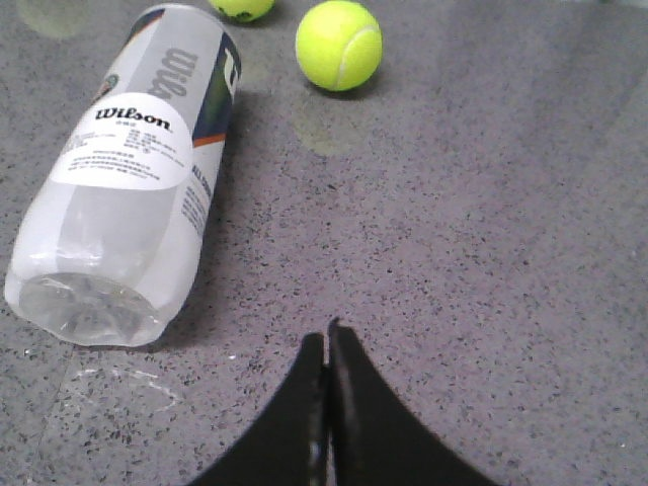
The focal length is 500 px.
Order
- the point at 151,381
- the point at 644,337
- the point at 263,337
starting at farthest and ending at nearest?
the point at 644,337 > the point at 263,337 > the point at 151,381

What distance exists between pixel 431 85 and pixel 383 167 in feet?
0.41

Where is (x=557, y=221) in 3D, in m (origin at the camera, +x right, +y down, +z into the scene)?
(0.155, -0.007, 0.328)

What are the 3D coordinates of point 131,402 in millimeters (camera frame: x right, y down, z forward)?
(-83, 75, 221)

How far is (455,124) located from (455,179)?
6.8cm

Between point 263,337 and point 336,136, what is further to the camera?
point 336,136

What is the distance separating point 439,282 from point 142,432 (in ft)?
0.56

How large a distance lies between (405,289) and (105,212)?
0.16 metres

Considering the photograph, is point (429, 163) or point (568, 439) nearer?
point (568, 439)

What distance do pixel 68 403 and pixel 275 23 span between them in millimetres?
381

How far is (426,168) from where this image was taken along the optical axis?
0.35 metres

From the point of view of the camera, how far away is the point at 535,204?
338 millimetres

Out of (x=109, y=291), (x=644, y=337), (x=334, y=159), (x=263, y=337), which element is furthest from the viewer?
(x=334, y=159)

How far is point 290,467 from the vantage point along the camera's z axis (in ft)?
0.21

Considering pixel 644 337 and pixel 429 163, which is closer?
pixel 644 337

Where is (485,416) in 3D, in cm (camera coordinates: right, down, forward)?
(7.6, 8.6, 23.3)

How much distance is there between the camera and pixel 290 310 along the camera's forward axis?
0.854 feet

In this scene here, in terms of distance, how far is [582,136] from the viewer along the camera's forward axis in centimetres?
40.0

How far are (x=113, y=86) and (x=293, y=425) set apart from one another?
23.4 centimetres

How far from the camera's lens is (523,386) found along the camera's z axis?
0.25 meters

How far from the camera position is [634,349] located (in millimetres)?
265

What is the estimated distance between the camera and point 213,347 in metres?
0.24

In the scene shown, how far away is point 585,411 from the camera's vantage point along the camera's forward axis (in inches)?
9.42
